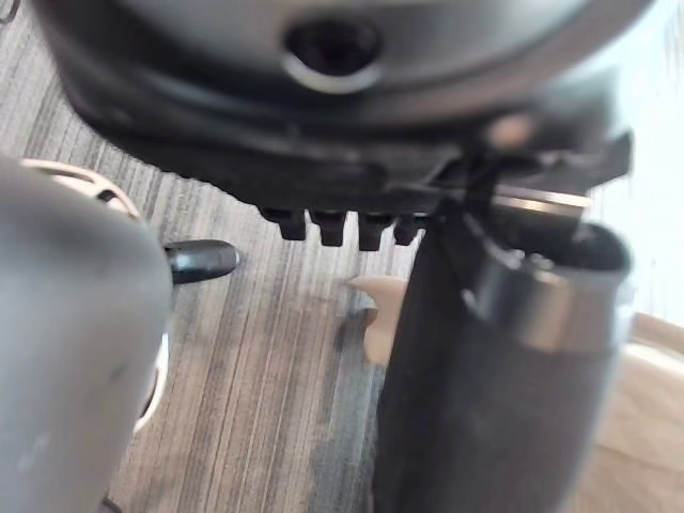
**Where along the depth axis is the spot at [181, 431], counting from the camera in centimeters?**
I'd estimate 56.1 cm.

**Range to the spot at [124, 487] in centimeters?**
Approximately 52.7 cm.

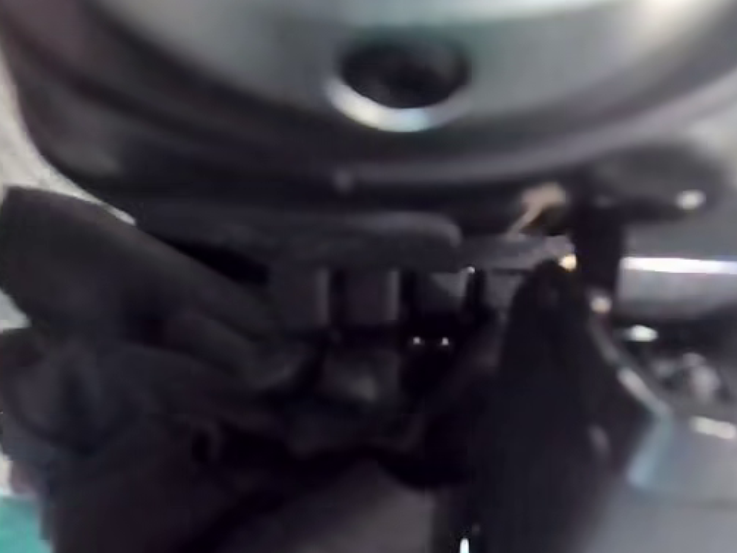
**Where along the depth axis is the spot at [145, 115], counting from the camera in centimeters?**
I'd estimate 5.2 cm.

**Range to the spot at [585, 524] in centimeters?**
Approximately 4.5 cm.

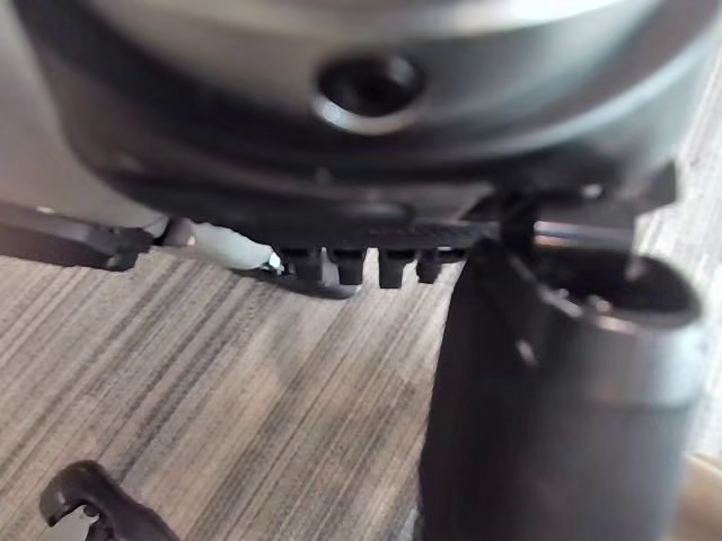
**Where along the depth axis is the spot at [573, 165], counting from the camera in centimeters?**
I'd estimate 4.6 cm.

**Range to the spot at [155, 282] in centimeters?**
Approximately 48.9 cm.

